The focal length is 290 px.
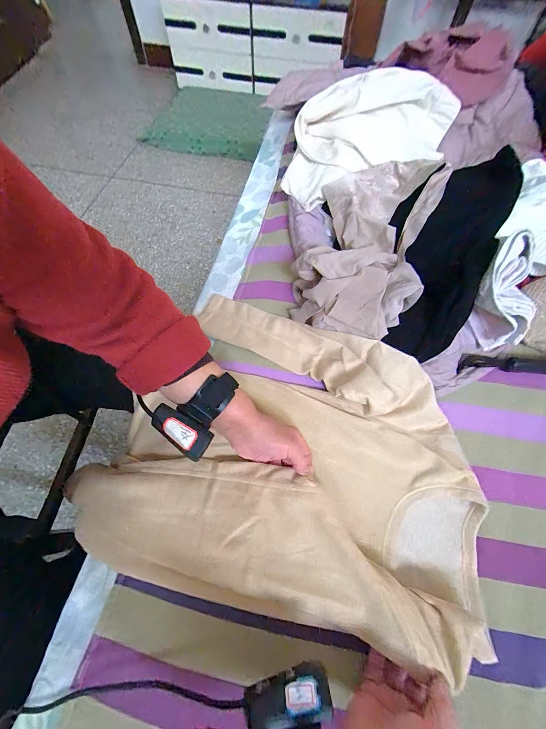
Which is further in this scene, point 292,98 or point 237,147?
point 237,147

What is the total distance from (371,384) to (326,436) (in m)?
0.097

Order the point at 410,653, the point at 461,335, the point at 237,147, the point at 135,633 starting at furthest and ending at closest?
the point at 237,147 > the point at 461,335 > the point at 135,633 > the point at 410,653

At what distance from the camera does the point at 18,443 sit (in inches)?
35.65

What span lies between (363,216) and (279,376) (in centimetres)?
32.2

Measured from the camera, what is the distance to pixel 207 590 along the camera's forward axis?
318mm

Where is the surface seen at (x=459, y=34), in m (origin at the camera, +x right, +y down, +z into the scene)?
(0.384, -0.677, 0.588)

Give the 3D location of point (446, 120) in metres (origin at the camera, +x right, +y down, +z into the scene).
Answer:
(0.326, -0.458, 0.538)

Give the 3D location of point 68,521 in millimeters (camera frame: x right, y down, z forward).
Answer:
(-578, 444, 810)

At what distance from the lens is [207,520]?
34.8cm

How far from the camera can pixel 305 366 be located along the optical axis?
44.8cm

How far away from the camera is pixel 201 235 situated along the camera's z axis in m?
1.369

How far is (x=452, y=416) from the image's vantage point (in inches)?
17.70

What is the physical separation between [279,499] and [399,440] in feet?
0.609

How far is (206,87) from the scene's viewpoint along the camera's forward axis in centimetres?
194.7

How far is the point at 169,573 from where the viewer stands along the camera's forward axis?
1.078ft

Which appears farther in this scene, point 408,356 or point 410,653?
point 408,356

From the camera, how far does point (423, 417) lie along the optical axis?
0.423 meters

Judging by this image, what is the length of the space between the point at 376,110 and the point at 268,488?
0.687 m

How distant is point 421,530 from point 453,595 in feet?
0.224

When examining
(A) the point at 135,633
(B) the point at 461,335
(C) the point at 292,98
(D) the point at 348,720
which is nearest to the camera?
(D) the point at 348,720

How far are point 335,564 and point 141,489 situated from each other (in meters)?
0.257

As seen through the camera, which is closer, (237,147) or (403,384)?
(403,384)
